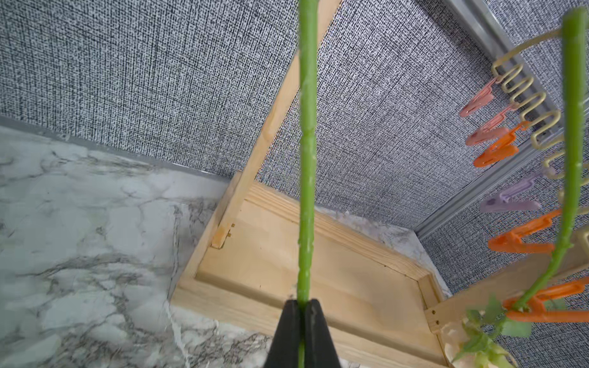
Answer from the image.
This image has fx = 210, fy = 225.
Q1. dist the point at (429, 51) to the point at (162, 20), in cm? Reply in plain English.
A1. Straight line: 47.2 cm.

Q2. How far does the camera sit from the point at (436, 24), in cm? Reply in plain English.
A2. 38.9 cm from the camera.

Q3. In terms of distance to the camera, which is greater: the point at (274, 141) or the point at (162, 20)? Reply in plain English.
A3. The point at (274, 141), by depth.

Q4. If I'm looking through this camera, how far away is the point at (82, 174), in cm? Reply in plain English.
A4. Roughly 33.5 cm.

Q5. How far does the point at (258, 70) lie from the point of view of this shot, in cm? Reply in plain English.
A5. Close to 40.2 cm.

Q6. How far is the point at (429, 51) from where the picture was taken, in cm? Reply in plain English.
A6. 41.8 cm.

